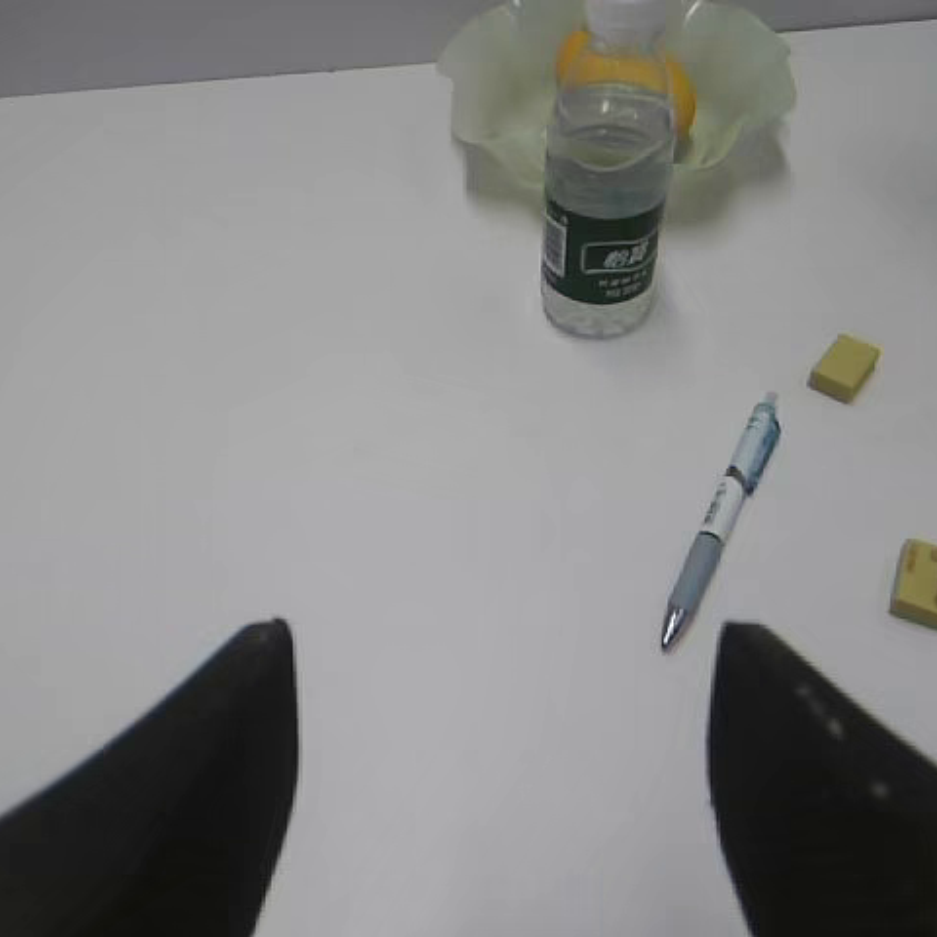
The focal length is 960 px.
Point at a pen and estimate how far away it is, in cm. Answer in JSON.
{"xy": [758, 440], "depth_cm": 44.3}
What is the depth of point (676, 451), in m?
0.449
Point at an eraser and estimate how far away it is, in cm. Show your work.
Location: (928, 576)
Edge pixels: (918, 621), (934, 545)
Apparent span = √((934 - 918)² + (621 - 545)²) = 78 px
Real span ≈ 3.3 cm
Depth = focal length × real span / apparent span = 960 × 3.3 / 78 = 40.6 cm
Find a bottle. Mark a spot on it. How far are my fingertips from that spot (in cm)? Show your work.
Where the fingertips would meet: pixel (496, 686), depth ≈ 12.0 cm
Bottle: pixel (610, 131), depth ≈ 42.0 cm
Forward = object depth - fingertip depth = 42.0 - 12.0 = 30.0 cm
Right of the fingertips ≈ 5.5 cm
Down from the fingertips ≈ -16.3 cm
Straight-line distance = √(forward² + right² + down²) = √(30.0² + 5.5² + (-16.3)²) = 34.6 cm
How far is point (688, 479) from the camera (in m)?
0.439
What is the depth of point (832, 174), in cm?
58.8
